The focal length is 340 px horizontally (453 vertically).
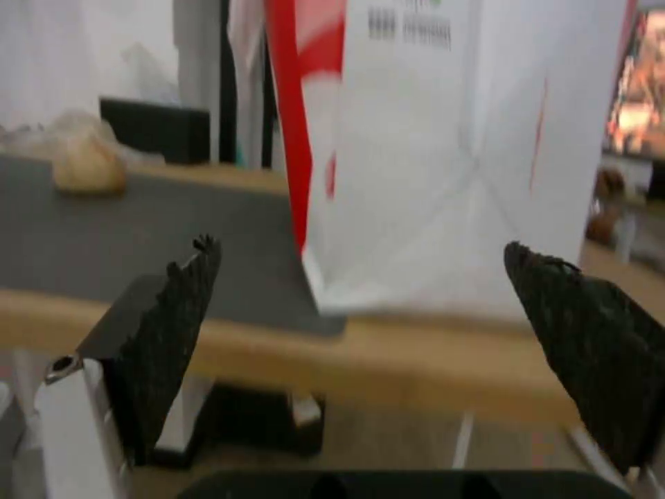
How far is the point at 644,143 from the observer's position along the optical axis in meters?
0.965

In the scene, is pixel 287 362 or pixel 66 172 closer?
pixel 287 362

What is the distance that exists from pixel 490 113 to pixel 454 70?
3.3 centimetres

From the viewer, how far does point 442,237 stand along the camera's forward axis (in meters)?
0.236

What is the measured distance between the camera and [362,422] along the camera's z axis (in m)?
1.350

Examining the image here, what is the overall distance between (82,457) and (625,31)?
0.325 m

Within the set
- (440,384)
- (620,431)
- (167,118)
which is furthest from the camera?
(167,118)

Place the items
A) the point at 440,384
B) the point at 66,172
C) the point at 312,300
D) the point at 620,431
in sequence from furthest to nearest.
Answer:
the point at 66,172 > the point at 312,300 > the point at 440,384 > the point at 620,431

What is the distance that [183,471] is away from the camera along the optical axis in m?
1.066

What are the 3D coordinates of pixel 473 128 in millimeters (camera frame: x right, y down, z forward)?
(96, -62, 227)

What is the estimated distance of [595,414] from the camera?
83 mm

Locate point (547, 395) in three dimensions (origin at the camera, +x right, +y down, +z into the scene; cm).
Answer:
(13.0, 6.5, 20.1)

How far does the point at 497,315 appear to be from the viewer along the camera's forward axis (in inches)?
9.70

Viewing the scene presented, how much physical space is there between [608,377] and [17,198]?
558 mm

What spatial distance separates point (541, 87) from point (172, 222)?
389mm

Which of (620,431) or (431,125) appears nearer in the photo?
(620,431)

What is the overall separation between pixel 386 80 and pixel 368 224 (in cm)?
7.4

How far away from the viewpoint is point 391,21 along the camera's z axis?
0.221m

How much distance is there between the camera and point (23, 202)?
39.7cm

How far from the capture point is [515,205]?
235 millimetres

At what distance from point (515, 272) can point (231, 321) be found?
0.179 meters

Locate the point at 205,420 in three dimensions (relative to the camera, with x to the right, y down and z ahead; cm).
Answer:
(-43.6, 43.8, 116.2)

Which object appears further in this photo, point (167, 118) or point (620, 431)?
point (167, 118)
